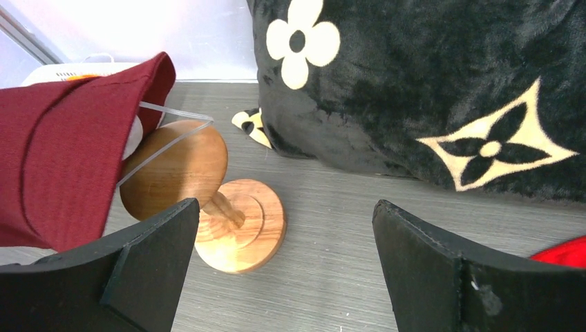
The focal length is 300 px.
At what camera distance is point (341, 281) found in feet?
1.399

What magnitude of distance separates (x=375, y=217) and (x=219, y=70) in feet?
2.036

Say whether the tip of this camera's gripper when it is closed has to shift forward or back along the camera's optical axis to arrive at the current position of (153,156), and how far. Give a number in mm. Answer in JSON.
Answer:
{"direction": "forward", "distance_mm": 148}

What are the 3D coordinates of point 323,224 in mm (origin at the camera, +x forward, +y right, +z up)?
(472, 54, -86)

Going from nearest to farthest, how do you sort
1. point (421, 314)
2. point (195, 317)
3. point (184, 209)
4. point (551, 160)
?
1. point (421, 314)
2. point (184, 209)
3. point (551, 160)
4. point (195, 317)

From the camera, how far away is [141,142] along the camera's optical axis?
310mm

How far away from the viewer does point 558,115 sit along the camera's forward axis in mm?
293

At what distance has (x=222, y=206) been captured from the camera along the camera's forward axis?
391 mm

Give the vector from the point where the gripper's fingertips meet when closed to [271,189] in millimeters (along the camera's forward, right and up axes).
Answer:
(349, -27, -16)

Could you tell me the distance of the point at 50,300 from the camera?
58mm

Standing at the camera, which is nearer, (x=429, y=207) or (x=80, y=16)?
(x=429, y=207)

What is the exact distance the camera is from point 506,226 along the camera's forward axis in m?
0.415

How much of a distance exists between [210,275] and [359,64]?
0.376 m

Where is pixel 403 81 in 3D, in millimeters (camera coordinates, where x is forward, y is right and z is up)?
(322, 123, 95)

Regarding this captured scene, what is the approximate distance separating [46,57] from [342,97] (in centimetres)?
80.9

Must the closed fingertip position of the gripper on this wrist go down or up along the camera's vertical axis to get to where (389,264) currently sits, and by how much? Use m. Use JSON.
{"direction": "down", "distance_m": 0.022}

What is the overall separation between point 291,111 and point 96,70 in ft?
1.613

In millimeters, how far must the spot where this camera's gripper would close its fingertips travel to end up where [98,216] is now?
97

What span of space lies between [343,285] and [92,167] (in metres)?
0.362

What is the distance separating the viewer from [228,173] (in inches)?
21.95

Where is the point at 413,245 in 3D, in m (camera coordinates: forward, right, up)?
(0.101, 0.042, -0.026)

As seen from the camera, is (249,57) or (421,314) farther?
(249,57)

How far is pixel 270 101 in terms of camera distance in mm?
455

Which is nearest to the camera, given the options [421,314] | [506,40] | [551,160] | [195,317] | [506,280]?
[506,280]

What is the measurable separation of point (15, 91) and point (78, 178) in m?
0.071

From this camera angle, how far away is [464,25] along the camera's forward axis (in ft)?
0.933

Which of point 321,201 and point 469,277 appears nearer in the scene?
point 469,277
